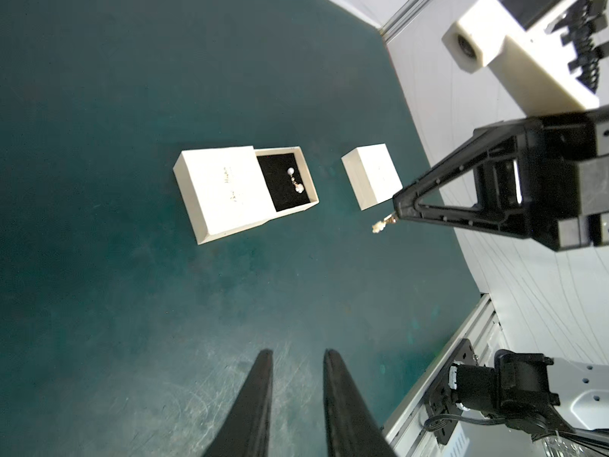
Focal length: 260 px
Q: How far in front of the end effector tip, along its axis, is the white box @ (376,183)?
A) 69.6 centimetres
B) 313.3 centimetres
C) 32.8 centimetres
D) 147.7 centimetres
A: C)
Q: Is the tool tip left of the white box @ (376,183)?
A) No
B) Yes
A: B)
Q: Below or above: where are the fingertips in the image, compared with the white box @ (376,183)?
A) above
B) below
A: B)
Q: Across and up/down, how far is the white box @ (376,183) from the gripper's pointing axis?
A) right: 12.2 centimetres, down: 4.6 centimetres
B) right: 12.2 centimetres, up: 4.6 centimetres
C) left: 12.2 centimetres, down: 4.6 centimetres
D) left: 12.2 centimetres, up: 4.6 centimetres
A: A)
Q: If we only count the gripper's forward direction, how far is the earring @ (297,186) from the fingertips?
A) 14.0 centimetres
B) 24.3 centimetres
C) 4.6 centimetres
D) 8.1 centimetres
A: B)
